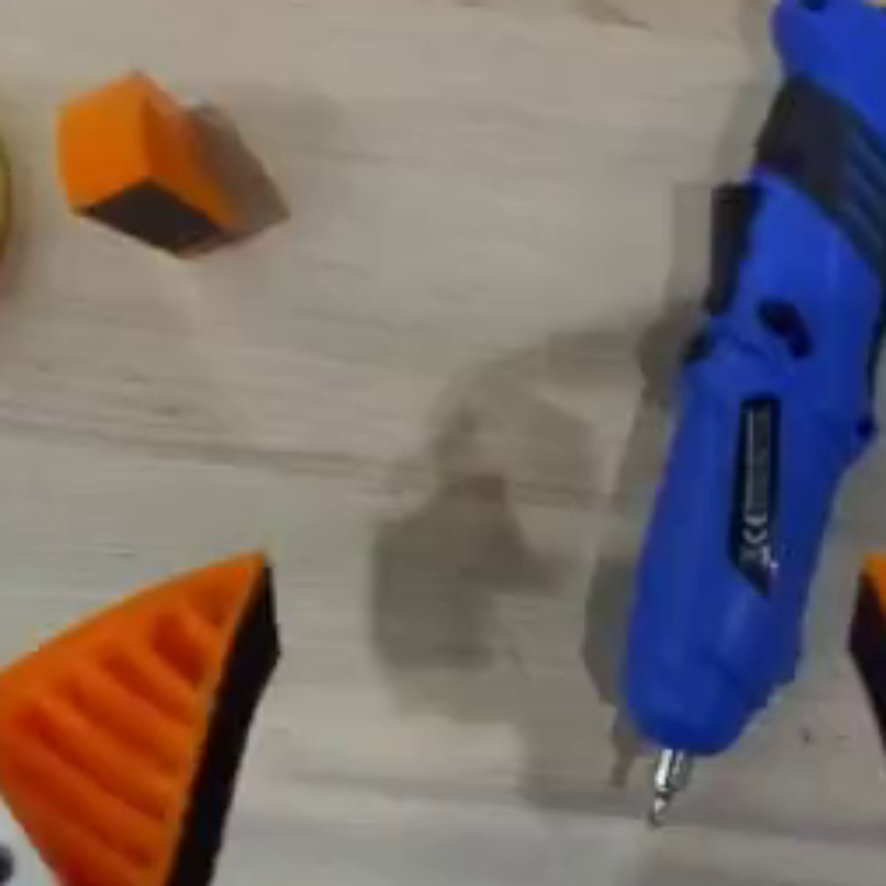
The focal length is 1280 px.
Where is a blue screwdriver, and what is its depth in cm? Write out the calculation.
Location: (814, 225)
Edge pixels: (682, 390), (874, 431)
Apparent size = √((874 − 682)² + (431 − 390)²) = 196 px
Real size ≈ 5.3 cm
Depth = focal length × real size ÷ apparent size = 1280 × 5.3 ÷ 196 = 34.6 cm
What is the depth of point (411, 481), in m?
0.371
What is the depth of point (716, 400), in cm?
33.2
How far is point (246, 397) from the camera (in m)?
0.369
